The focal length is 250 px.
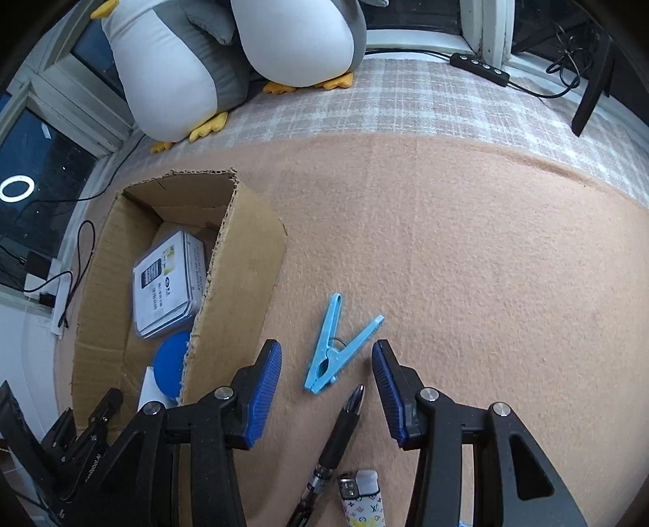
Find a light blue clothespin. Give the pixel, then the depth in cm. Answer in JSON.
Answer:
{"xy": [332, 359], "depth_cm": 12.6}

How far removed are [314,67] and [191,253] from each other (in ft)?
0.665

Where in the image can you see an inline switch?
[480, 67]

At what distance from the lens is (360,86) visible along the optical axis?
19.5 centimetres

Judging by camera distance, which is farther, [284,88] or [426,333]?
[284,88]

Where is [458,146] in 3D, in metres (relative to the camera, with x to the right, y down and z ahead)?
(0.098, -0.101, 0.148)

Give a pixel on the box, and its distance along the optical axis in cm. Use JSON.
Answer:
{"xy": [239, 260], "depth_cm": 11.0}

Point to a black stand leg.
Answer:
(590, 93)

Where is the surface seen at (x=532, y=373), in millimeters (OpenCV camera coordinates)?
(120, 53, 101)

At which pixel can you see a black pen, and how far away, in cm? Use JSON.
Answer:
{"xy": [336, 442], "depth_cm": 11.7}

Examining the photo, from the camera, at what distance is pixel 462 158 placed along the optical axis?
0.474 ft

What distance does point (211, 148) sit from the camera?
0.230 m

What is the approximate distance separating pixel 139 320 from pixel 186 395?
0.106m

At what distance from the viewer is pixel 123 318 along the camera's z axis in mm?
188

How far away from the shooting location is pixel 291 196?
0.174 metres

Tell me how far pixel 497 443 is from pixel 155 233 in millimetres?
289

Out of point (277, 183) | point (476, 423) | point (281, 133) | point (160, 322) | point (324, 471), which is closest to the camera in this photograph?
point (476, 423)

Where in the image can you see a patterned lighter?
[361, 501]

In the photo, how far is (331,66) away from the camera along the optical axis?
17.4cm

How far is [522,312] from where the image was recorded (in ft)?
0.367

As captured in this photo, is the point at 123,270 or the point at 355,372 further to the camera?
the point at 123,270

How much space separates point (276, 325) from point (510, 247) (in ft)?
0.509

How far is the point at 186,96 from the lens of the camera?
0.623ft
